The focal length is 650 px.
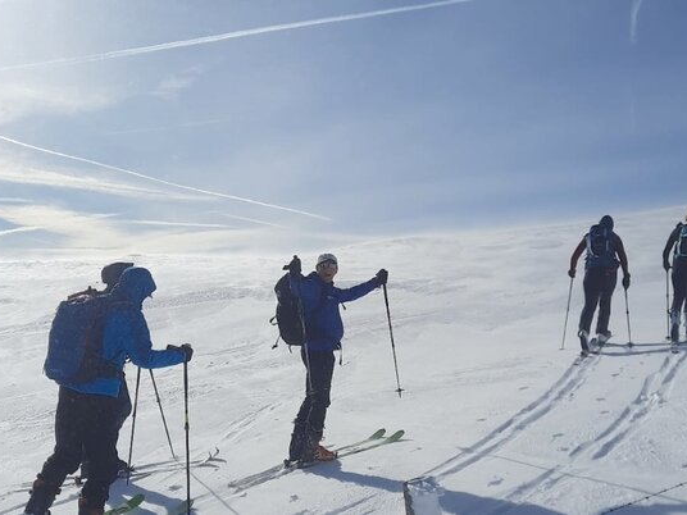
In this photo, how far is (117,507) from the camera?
5.62 metres

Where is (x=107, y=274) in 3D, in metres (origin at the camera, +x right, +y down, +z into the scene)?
(-2.03, 0.15, 5.57)

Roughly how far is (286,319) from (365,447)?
1.62m

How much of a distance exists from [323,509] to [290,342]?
1.62 meters

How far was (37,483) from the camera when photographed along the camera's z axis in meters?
4.85

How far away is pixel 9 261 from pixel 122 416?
111ft

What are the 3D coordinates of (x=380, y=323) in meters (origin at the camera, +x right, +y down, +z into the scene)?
(0.88, 1.59, 15.66)

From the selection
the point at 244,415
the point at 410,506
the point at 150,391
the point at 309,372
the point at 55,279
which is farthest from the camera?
the point at 55,279

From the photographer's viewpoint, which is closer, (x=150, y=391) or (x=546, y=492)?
(x=546, y=492)

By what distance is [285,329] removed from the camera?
20.0ft

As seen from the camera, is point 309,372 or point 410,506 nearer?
point 410,506

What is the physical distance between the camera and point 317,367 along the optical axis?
620cm

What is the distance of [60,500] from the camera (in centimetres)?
602

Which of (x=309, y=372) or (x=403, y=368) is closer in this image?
(x=309, y=372)

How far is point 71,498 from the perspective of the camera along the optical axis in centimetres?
602

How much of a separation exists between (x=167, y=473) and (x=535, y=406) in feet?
12.8

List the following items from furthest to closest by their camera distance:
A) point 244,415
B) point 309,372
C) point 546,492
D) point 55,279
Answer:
point 55,279, point 244,415, point 309,372, point 546,492

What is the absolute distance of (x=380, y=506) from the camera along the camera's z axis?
4.91 m

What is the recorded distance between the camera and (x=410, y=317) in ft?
53.6

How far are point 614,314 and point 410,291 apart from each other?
7.08 metres

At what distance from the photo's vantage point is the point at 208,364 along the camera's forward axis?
12.6 meters

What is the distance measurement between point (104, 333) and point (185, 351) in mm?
604

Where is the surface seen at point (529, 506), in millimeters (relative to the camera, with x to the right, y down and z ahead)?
(1284, 1718, 4483)
